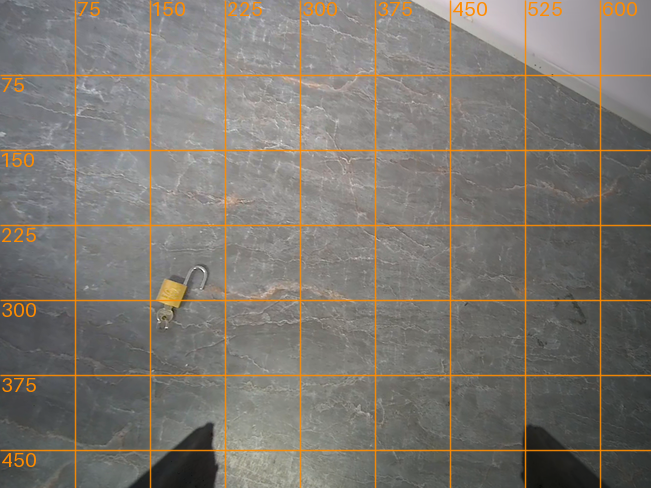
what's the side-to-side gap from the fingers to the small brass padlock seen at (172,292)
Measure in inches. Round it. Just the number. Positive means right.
-8
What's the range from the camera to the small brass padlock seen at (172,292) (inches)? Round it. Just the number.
14
